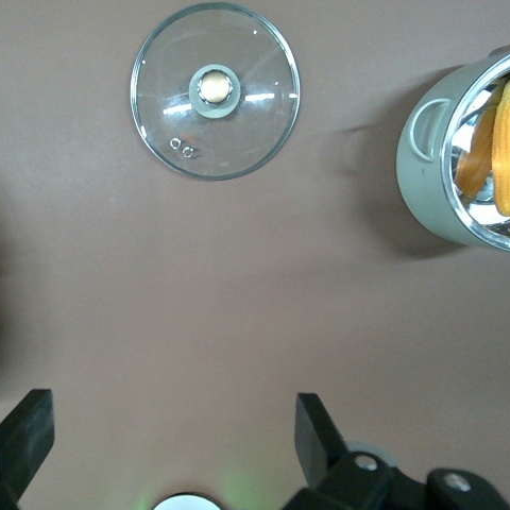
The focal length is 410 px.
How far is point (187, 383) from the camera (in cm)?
67.2
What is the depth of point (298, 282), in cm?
63.7
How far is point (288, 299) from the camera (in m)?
0.642
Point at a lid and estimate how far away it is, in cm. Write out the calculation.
Pixel: (215, 77)
Edge pixels: (131, 91), (299, 91)
Size in the image = 299 - 131 = 168 px
Real size ≈ 23.9 cm
Depth = focal length × real size / size in the image = 410 × 23.9 / 168 = 58.3 cm
